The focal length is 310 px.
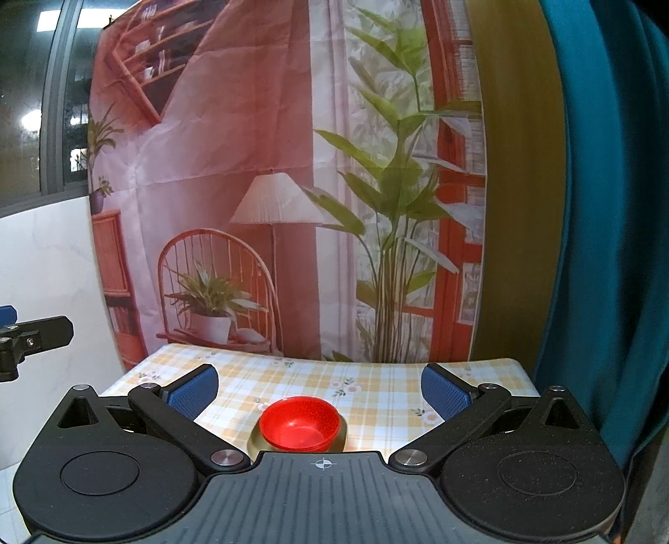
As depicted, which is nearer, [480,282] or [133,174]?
[480,282]

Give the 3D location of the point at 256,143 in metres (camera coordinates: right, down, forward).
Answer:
(-0.154, -0.362, 0.687)

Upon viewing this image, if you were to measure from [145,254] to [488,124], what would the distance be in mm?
1018

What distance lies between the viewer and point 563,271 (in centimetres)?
62.3

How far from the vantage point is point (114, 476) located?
42 millimetres

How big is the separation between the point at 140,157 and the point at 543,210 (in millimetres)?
1132

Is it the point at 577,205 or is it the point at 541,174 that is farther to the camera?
the point at 541,174

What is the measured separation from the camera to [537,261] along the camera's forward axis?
655 mm

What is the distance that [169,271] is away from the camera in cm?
87.3

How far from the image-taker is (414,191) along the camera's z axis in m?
0.638

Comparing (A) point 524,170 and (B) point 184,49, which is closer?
(A) point 524,170

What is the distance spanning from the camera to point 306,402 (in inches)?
18.90

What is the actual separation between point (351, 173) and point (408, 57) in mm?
318

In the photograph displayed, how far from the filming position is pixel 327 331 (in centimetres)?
80.6

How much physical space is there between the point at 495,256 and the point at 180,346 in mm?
857

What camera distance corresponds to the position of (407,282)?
707 millimetres

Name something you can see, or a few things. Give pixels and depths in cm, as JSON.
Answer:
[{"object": "table", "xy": [376, 385], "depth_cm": 62.7}]

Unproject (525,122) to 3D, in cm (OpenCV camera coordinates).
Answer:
(49.3, -40.8, 54.5)
